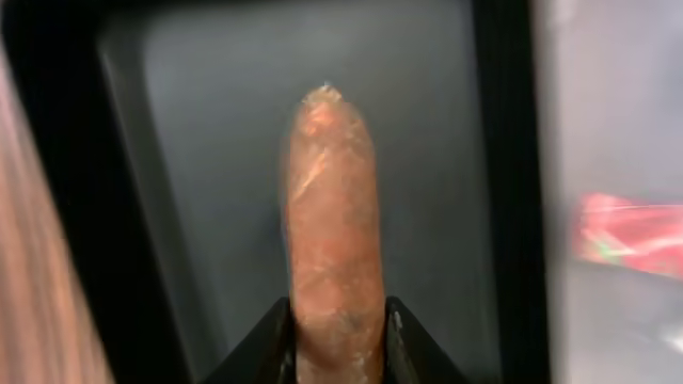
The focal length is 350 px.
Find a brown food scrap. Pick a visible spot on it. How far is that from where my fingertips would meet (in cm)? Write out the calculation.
Where the fingertips would meet: pixel (338, 315), depth ≈ 9.5 cm
Brown food scrap: pixel (333, 211), depth ≈ 7.9 cm
Forward = object depth - fingertip depth = 7.9 - 9.5 = -1.6 cm
Right of the fingertips ≈ -0.1 cm
Down from the fingertips ≈ -2.9 cm
Straight-line distance = √(forward² + right² + down²) = √((-1.6)² + (-0.1)² + (-2.9)²) = 3.3 cm
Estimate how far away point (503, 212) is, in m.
0.177
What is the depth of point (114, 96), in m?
0.152
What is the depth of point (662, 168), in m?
0.179
